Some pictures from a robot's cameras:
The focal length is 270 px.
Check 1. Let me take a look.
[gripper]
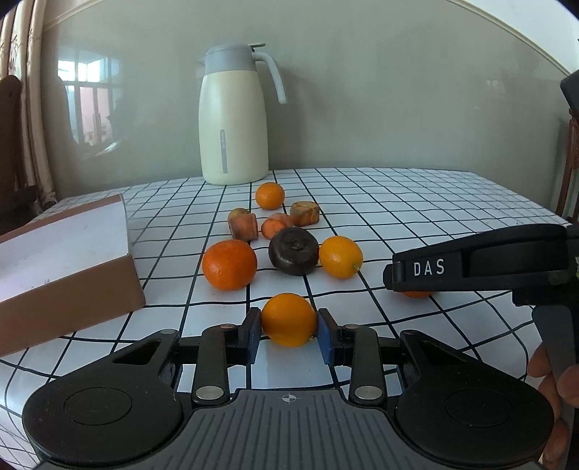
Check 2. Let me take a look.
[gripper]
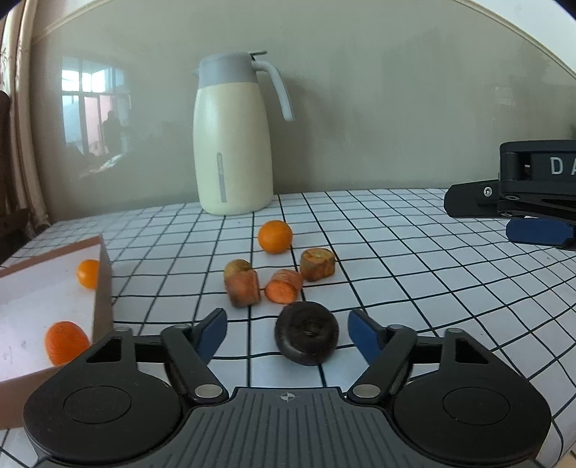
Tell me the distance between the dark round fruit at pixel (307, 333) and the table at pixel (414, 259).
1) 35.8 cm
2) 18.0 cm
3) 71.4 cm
2) 18.0 cm
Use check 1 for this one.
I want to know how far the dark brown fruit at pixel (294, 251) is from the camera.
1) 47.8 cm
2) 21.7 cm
2) 21.7 cm
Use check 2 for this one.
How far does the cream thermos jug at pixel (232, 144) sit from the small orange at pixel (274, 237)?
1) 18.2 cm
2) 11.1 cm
1) 18.2 cm
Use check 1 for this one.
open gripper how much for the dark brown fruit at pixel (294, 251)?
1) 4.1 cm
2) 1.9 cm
1) 4.1 cm
